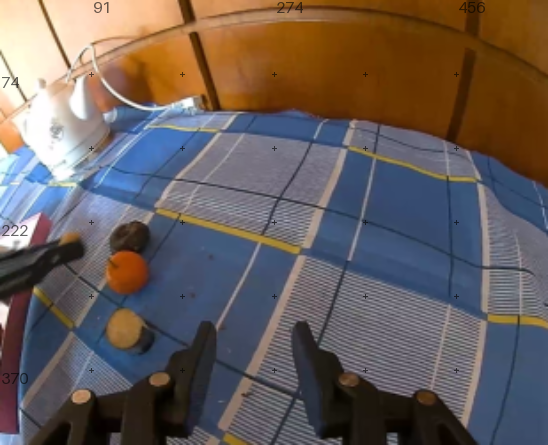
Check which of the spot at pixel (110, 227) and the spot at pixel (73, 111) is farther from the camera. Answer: spot at pixel (73, 111)
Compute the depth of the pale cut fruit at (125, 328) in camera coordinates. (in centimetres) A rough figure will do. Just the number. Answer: 17
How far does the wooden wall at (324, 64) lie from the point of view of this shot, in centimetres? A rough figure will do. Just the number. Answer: 32
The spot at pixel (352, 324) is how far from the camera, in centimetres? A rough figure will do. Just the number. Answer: 18
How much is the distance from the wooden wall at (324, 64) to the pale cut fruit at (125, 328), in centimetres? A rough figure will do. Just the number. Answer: 38
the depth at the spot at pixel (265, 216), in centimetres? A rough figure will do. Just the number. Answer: 25
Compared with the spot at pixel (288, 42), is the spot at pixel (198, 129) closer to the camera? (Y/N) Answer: N
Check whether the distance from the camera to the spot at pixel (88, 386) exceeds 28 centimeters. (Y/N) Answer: N
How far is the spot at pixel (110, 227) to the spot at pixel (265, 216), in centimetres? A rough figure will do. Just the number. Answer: 18
